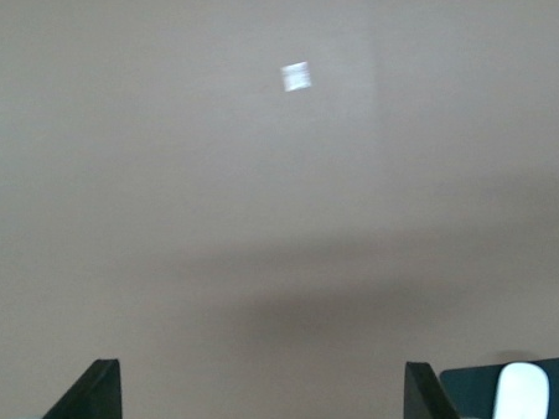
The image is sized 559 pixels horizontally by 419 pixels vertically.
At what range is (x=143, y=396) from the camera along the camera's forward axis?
63.5cm

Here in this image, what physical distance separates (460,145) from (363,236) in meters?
0.156

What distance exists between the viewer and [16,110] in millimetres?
598

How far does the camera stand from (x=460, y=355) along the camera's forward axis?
590 millimetres

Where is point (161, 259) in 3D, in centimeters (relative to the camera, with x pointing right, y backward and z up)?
(-14.7, -60.7, -6.2)

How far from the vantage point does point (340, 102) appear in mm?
562

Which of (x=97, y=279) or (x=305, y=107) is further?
(x=97, y=279)

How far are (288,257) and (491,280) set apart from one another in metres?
0.247

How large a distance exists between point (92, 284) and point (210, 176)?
207 millimetres

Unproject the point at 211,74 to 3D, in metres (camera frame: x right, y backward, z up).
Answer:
(-0.081, -0.571, 0.161)

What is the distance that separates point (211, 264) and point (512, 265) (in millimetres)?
366

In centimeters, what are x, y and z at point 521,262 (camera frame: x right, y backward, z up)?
(29.0, -56.8, -6.3)

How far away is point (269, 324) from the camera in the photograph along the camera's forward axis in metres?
0.606

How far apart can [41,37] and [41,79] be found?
0.051m

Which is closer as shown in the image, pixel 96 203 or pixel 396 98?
pixel 396 98

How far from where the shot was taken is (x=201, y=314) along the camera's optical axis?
2.009 ft

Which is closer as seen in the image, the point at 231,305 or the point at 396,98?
the point at 396,98

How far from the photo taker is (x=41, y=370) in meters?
0.642

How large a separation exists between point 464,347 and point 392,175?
0.758 feet

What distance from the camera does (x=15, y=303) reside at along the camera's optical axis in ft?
2.075

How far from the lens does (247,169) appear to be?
0.583 m
